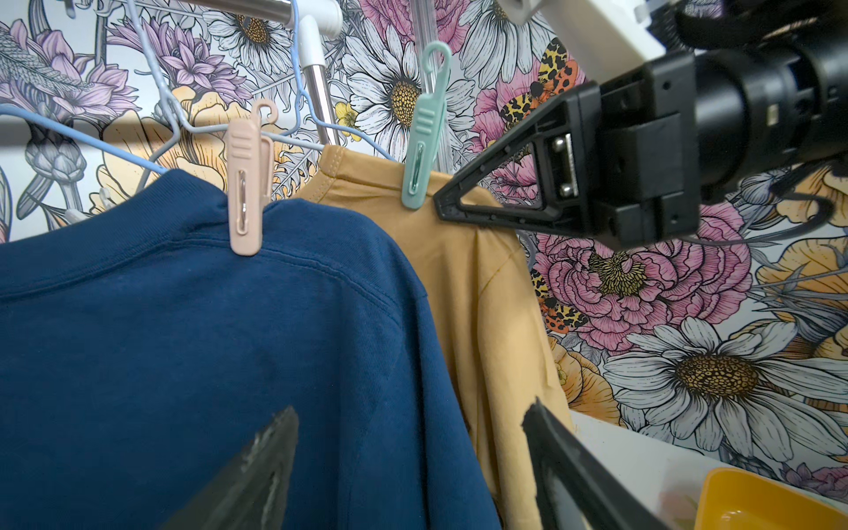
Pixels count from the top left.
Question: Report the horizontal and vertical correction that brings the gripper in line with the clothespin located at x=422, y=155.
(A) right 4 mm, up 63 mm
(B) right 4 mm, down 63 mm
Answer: A

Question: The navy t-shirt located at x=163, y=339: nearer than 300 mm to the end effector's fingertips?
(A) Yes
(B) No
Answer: A

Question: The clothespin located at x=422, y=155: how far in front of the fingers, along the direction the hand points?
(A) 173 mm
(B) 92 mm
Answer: B

